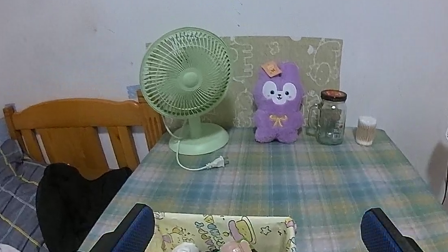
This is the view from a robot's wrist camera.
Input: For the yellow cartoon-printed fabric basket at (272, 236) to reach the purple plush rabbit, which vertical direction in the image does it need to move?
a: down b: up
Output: b
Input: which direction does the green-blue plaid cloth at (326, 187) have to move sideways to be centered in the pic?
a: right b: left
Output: b
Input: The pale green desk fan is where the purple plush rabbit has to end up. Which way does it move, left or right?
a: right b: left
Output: b
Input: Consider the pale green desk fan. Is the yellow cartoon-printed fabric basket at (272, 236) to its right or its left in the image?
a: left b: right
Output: b
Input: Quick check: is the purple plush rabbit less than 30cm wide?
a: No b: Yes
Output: b
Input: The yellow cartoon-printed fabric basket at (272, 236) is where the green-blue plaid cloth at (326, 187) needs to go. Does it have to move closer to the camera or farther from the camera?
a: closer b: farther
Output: a
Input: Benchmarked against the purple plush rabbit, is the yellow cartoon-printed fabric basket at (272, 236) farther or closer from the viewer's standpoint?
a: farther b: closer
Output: b
